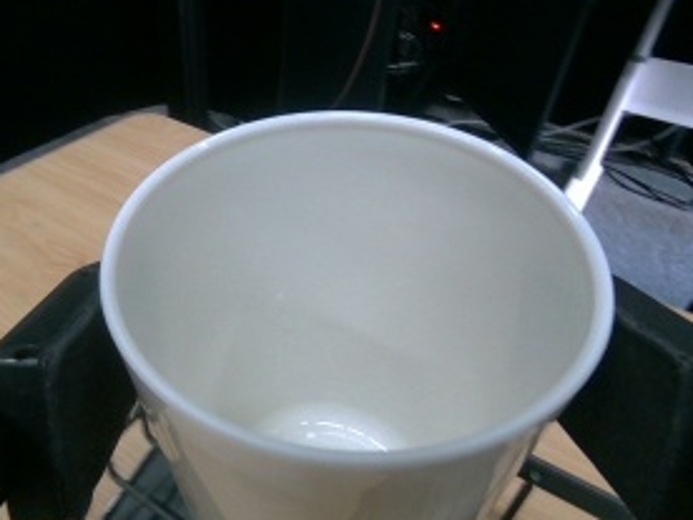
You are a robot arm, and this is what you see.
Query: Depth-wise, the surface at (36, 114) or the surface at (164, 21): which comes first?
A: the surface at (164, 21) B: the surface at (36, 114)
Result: B
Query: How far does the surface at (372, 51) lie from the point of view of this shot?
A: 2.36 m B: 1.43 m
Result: B
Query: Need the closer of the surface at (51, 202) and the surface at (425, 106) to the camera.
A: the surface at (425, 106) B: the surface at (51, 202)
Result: B
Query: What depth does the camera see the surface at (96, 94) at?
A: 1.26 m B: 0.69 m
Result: A
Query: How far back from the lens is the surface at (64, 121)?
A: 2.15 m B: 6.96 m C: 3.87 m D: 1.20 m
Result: D
